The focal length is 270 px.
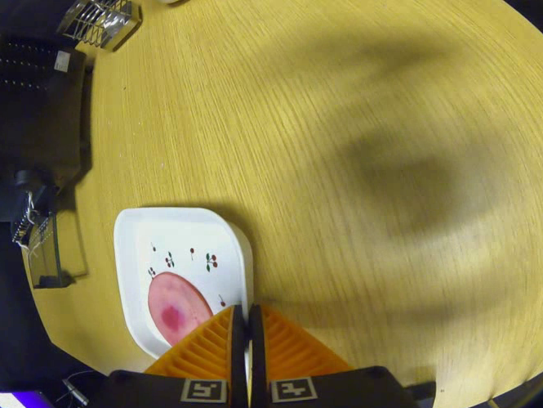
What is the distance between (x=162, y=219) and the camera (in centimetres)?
19.0

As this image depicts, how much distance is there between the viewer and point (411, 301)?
127 mm

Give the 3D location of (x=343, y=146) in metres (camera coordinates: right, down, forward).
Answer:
(0.040, -0.036, 0.140)

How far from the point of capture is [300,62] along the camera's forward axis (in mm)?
146

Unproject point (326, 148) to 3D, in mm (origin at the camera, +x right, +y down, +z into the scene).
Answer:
(31, -35, 145)

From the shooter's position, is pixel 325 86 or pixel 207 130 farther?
pixel 207 130

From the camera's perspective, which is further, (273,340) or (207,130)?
(207,130)

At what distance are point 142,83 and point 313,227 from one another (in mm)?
221

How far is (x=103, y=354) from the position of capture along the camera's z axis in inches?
11.96

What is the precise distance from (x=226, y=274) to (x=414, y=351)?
0.449 feet

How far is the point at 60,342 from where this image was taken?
1.519ft

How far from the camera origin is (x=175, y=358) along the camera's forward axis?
0.279 ft

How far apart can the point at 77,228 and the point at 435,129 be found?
1.304 feet

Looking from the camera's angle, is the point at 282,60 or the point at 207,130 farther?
the point at 207,130

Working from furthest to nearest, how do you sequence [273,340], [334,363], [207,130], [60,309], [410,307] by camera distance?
[60,309], [207,130], [410,307], [273,340], [334,363]

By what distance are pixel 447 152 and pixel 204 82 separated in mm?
174

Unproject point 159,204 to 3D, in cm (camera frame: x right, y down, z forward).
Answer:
(-9.2, 0.1, 20.7)

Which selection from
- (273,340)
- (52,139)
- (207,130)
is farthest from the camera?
(52,139)

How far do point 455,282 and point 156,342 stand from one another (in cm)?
24.2

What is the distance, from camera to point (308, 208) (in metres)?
0.152

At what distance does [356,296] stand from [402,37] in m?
0.178

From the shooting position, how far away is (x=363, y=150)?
13.6cm

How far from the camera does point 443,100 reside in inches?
4.40
